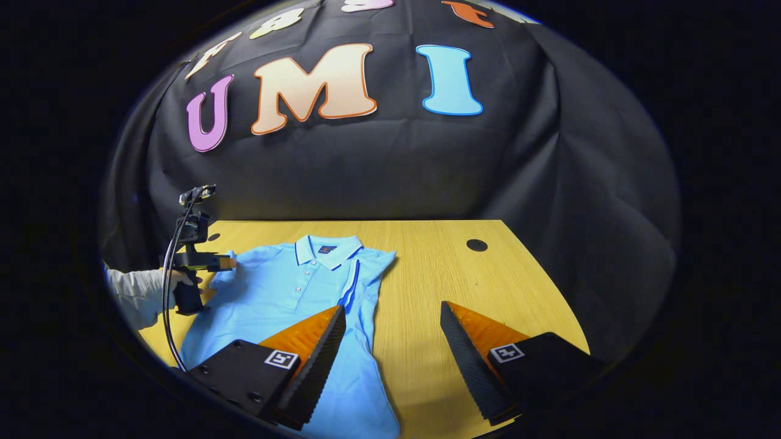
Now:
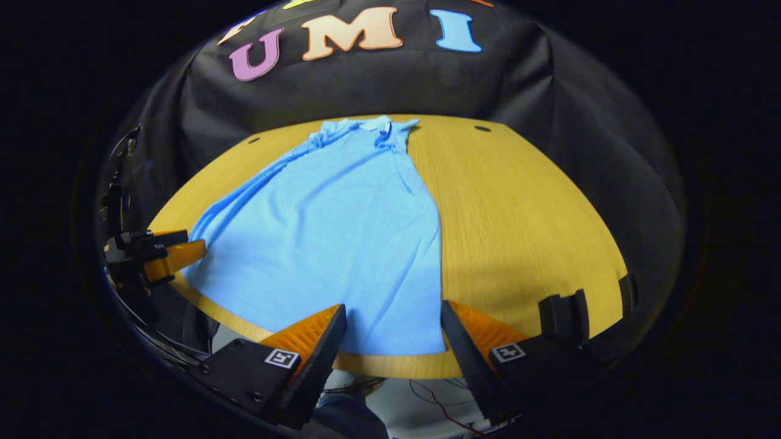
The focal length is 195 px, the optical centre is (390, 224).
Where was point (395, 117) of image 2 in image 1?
[368, 226]
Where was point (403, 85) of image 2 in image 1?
[378, 180]
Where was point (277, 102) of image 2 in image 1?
[234, 193]
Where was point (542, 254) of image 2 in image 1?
out of view
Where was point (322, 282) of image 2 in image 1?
out of view
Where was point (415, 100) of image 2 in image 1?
[394, 199]
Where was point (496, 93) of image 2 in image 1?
[496, 178]
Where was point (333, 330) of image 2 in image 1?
on the gripper
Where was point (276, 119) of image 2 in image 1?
[236, 211]
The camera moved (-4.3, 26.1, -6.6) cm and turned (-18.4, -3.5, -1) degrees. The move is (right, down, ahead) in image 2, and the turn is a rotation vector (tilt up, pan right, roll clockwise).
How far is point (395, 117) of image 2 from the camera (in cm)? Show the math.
Match in image 1: (368, 226)
Lens distortion: too large to triangulate
Depth by eye ≈ 59.2 cm
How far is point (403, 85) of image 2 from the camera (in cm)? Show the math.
Match in image 1: (378, 180)
Lens distortion: too large to triangulate
Depth by eye ≈ 52.0 cm
